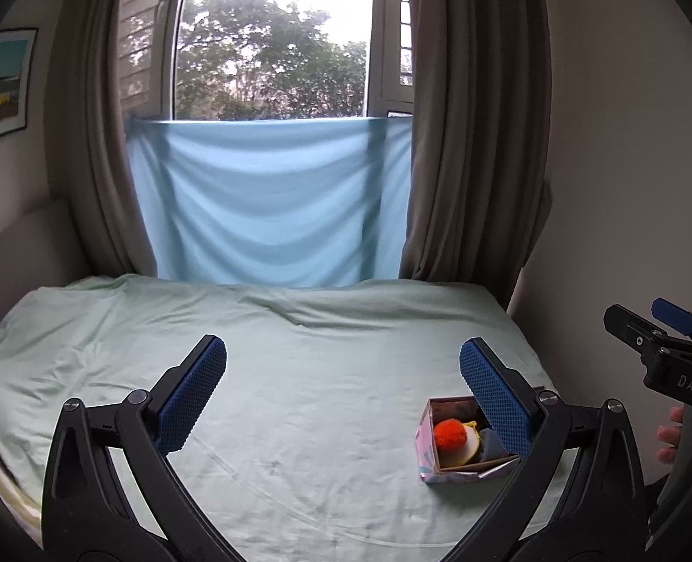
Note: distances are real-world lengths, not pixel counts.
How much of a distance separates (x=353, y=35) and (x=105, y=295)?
1583 millimetres

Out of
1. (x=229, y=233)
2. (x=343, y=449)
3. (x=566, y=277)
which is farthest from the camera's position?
(x=229, y=233)

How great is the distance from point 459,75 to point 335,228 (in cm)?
76.1

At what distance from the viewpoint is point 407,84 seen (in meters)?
0.84

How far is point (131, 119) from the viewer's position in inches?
31.82

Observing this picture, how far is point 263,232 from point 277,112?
514 mm

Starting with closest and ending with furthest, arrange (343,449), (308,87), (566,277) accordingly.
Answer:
(343,449) → (566,277) → (308,87)

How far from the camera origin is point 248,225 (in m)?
1.10

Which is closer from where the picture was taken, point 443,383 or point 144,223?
point 443,383

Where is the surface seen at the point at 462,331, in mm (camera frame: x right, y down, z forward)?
(415, 184, 919)

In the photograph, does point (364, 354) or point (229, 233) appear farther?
point (229, 233)

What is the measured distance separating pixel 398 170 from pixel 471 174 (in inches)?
11.50

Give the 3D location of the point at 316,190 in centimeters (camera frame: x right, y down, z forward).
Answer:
(-11.6, -35.7, 105.0)

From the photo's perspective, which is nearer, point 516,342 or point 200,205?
point 516,342

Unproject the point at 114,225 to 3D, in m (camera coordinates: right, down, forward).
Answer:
(-0.984, -0.219, 0.854)

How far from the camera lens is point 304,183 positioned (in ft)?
3.40

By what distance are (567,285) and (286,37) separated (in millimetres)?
1442

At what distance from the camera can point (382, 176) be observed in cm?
103.2

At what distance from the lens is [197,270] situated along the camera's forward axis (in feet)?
3.85

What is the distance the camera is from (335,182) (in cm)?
103.8

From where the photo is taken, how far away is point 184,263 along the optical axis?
1.16 metres

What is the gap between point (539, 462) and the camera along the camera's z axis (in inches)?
1.89

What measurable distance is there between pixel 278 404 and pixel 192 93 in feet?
4.16
